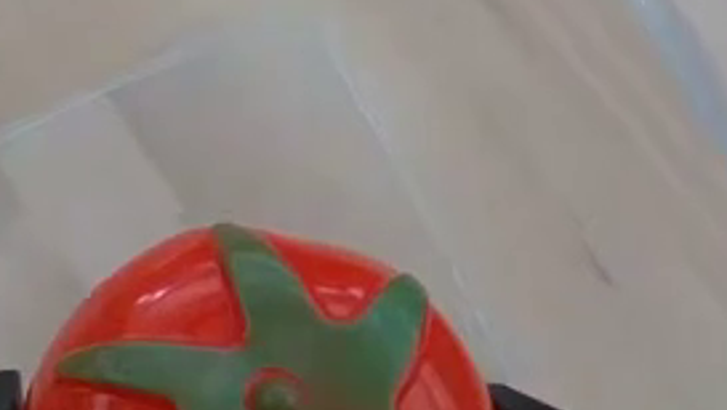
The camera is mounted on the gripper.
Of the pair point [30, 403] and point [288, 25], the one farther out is point [288, 25].
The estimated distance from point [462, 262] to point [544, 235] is 0.6in.
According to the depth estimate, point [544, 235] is 6.4in from the camera.
